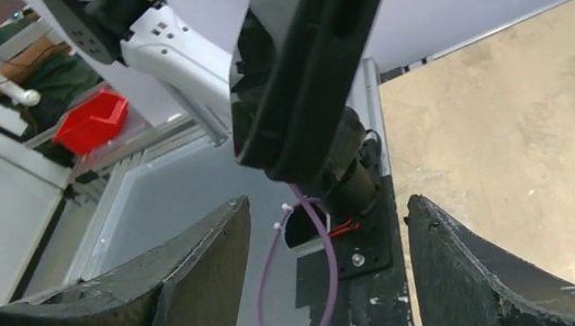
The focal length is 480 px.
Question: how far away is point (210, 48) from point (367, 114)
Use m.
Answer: 0.281 m.

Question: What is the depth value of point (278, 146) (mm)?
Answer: 111 mm.

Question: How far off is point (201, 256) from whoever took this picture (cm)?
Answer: 9.7 cm.

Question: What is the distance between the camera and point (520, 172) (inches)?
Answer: 18.9 in.

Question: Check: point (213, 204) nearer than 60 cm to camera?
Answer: No.

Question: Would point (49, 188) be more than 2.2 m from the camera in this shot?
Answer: Yes.

